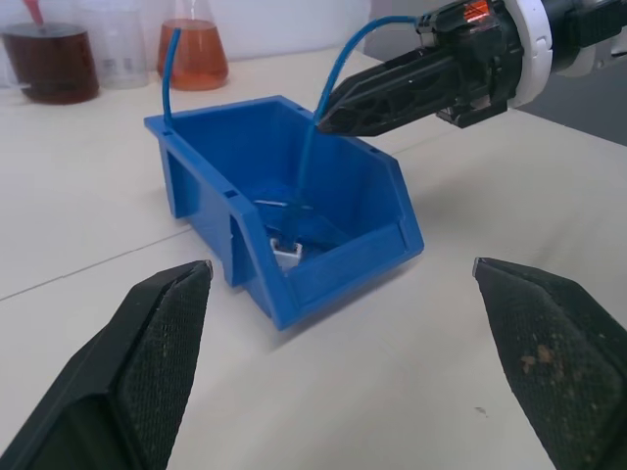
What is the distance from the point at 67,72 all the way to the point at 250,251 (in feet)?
1.449

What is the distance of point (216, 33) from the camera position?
0.566 metres

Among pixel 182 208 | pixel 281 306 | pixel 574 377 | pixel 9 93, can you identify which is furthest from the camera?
pixel 9 93

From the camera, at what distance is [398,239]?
0.262m

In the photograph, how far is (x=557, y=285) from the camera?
2.95 inches

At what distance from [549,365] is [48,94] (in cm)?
59.4

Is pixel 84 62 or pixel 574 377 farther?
pixel 84 62

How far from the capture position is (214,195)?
0.226m

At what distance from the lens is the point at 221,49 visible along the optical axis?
1.907 ft

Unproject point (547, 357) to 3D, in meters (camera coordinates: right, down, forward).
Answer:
(0.044, 0.023, 0.072)

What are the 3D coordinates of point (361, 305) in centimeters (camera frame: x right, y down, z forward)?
(3.2, 4.7, 26.3)

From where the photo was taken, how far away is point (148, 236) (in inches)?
11.89

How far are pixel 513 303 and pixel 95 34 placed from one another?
0.623m

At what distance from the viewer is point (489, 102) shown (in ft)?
0.732

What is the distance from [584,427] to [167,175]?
281 millimetres

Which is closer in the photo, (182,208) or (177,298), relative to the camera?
(177,298)

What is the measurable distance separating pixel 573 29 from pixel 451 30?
71 mm

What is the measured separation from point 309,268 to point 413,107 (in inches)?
4.23

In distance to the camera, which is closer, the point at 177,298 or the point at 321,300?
the point at 177,298

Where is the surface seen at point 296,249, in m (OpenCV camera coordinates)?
(-0.013, 0.009, 0.281)

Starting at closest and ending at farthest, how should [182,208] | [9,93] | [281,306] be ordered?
[281,306], [182,208], [9,93]

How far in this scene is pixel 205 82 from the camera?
1.878 ft

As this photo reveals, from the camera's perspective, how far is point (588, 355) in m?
0.062
